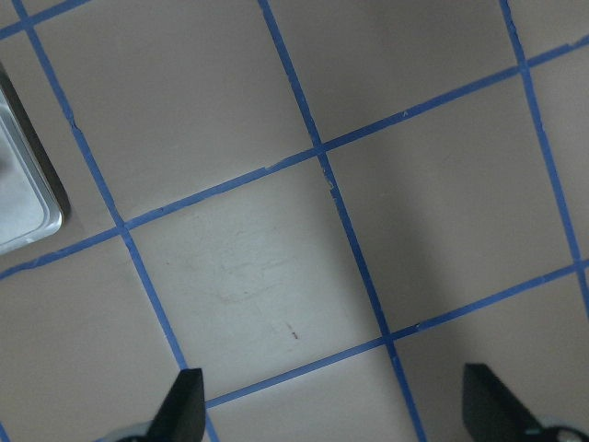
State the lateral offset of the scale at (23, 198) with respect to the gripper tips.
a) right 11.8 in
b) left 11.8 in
b
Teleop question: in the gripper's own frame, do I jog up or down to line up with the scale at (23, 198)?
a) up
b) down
a
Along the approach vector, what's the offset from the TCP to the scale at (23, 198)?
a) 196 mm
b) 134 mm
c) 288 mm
c
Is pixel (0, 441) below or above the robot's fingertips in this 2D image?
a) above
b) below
b
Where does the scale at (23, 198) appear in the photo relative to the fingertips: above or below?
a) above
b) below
a
